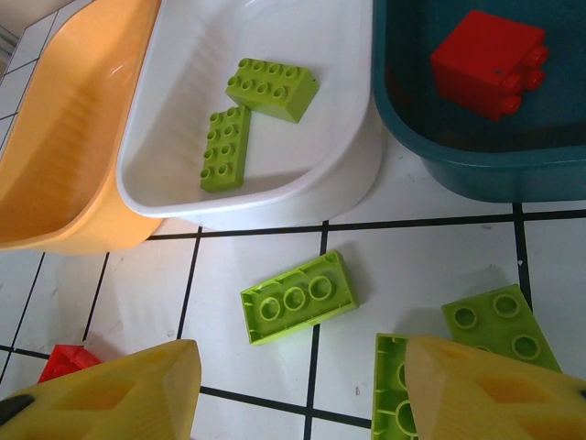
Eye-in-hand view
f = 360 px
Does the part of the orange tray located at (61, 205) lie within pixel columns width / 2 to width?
no
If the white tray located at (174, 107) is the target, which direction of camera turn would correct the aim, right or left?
left
